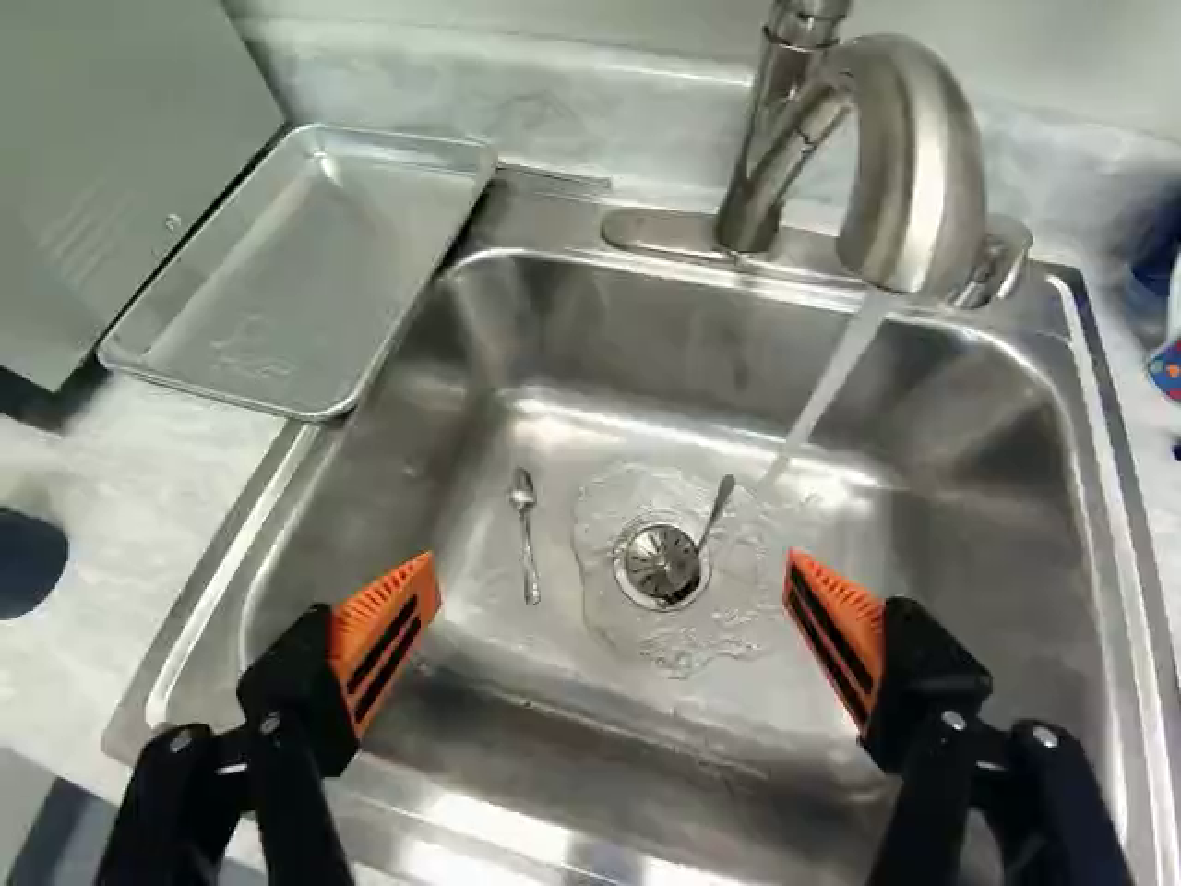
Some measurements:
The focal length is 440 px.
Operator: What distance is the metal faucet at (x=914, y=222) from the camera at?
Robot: 159 mm
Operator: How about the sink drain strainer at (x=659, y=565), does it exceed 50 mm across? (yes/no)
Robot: Yes
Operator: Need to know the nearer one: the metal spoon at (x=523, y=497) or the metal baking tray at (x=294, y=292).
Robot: The metal baking tray
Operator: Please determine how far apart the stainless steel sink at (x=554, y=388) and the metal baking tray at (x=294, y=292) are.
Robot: 273 mm
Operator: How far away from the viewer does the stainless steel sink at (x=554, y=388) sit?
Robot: 549 mm
